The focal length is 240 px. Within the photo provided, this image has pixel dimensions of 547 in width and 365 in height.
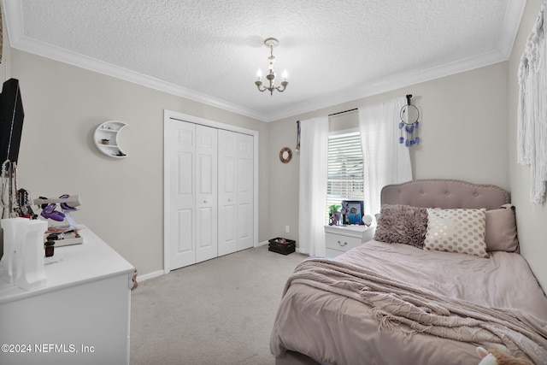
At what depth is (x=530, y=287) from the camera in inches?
52.1

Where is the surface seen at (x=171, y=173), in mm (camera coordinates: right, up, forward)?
(-1391, 116, 3287)

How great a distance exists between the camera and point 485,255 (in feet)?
6.39

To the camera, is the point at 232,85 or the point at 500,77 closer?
the point at 500,77

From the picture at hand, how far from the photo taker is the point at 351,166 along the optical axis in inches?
140

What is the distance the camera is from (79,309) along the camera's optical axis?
93 cm

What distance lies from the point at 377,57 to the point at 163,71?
2424 millimetres

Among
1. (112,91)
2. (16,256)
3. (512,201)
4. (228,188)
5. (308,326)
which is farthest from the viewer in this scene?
(228,188)

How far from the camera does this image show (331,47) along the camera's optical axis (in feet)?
7.75

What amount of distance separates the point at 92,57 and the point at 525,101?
3817mm

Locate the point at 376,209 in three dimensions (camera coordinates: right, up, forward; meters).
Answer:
(1.35, -0.36, 3.17)

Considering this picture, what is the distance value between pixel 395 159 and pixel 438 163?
1.46 feet

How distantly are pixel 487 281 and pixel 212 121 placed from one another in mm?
3564

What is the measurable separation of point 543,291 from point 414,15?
2.07 metres

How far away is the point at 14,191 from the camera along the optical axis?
1302mm

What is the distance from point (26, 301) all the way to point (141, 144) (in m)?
2.47

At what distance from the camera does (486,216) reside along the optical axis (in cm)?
216

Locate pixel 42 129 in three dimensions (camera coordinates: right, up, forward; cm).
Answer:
(-222, 51, 232)

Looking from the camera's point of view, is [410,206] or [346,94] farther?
[346,94]

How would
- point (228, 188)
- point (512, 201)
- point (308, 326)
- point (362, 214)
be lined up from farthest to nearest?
point (228, 188) > point (362, 214) > point (512, 201) > point (308, 326)

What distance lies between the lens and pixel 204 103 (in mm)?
3666

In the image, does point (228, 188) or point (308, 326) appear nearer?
point (308, 326)

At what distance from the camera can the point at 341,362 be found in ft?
3.63
